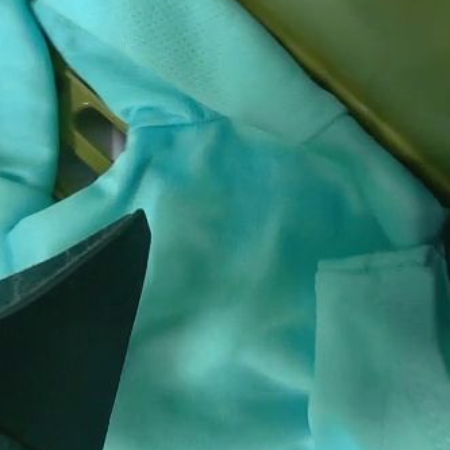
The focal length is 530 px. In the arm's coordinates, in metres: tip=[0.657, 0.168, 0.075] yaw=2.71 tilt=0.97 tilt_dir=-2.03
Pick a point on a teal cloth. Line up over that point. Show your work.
Teal cloth: at (291, 356)
Going straight down, the gripper lands at: (294, 228)
Gap right in the picture ≈ -0.001 m
Gap up in the picture ≈ -0.037 m
Picture right, in the arm's axes = (cos(yaw), sin(yaw)) = (cos(2.71), sin(2.71)) = (-0.908, 0.418)
Picture up, in the arm's axes = (-sin(yaw), cos(yaw)) = (-0.418, -0.908)
Move = gap right × picture right + gap up × picture up = -0.001 × (-0.908, 0.418) + (-0.037) × (-0.418, -0.908) = (0.016, 0.033) m
Goal = tip + move = (0.657, 0.168) + (0.016, 0.033) = (0.673, 0.201) m
Length of the move = √(0.016² + 0.033²) = 0.037 m
Already lined up (within 0.02 m)? 0.037 ≥ 0.02, so no
